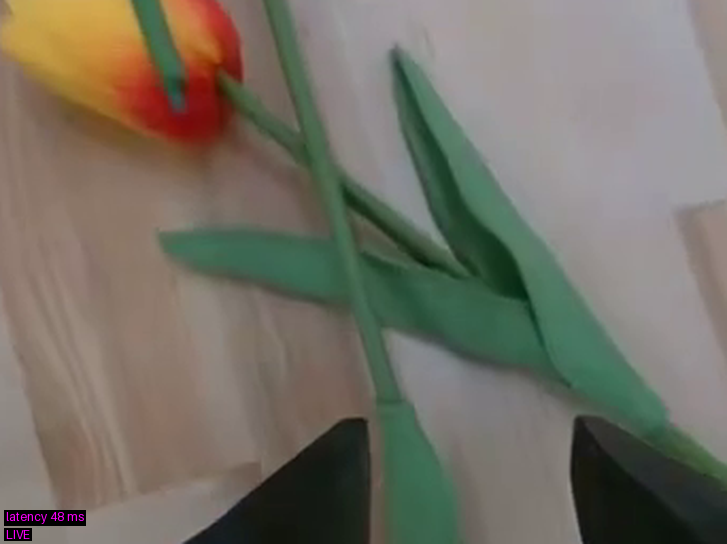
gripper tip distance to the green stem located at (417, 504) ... 4.7 cm
